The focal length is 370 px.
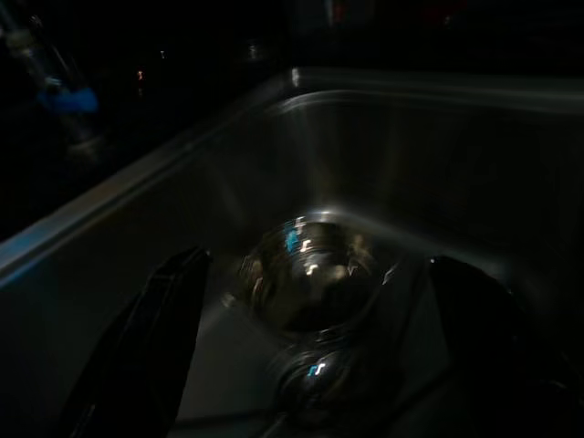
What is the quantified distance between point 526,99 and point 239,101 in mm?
292

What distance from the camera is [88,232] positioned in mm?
306

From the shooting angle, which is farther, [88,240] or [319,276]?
[319,276]

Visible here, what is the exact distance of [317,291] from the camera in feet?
1.47

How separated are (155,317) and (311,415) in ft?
1.09

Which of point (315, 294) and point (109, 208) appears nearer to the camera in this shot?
point (109, 208)

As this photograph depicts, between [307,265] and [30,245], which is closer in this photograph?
[30,245]

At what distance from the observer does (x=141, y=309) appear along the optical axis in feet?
0.25

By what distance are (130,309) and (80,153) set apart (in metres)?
0.35

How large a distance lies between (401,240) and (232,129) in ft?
0.83

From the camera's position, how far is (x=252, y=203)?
16.84 inches

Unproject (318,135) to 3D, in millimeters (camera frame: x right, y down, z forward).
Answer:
(32, -101, 454)

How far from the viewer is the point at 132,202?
0.33 meters

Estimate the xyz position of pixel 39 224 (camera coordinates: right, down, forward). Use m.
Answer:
(-0.205, 0.006, 0.298)

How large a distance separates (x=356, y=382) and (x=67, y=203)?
1.045ft

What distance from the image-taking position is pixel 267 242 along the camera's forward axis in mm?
464

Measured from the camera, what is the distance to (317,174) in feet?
1.58

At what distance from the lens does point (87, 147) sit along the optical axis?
1.227ft

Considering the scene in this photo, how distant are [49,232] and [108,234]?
0.139ft

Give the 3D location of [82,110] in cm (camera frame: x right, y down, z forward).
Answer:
(-21.8, -11.1, 38.1)

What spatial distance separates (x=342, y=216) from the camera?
50.1 cm
